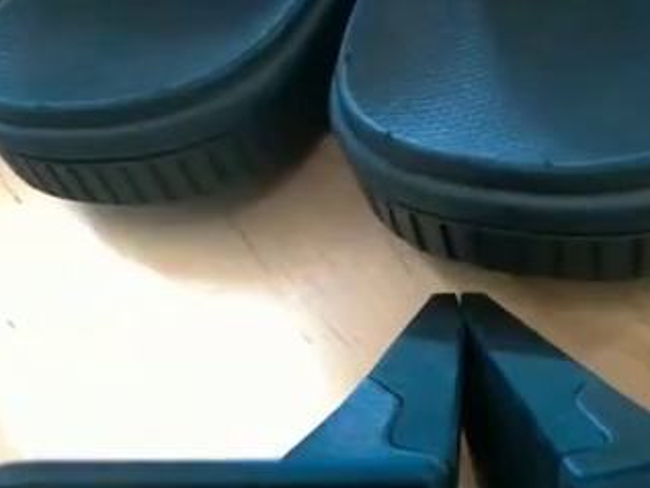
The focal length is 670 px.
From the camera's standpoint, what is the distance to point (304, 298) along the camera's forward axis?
0.412 ft

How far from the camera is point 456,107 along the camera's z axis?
0.10 metres

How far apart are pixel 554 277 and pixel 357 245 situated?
0.04 metres

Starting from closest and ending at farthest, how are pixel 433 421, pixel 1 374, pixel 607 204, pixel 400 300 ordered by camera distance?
pixel 433 421 < pixel 607 204 < pixel 400 300 < pixel 1 374

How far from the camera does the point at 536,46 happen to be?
10.1cm

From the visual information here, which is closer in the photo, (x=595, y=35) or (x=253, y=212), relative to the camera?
(x=595, y=35)

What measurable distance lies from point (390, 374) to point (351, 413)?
1.0 cm

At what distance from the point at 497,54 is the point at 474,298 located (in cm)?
3.9

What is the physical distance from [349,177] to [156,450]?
62 millimetres

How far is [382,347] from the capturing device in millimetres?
116

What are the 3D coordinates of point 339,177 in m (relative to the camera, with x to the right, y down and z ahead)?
(0.003, -0.014, 0.137)

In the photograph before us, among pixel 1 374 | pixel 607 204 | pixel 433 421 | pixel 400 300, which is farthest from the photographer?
pixel 1 374

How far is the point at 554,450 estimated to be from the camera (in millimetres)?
59

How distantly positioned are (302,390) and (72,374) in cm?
4.7

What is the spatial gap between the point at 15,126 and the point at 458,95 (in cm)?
8.2

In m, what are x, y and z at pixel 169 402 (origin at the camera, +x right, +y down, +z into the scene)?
(-0.027, 0.028, 0.124)

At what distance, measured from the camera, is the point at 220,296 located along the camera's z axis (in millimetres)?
132

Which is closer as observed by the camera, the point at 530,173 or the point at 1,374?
the point at 530,173

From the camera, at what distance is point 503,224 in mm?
96

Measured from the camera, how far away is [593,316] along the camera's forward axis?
106mm

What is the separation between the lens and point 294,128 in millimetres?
135

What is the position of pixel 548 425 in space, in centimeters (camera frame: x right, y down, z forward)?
(2.2, 1.8, 6.3)

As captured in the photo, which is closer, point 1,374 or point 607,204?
point 607,204
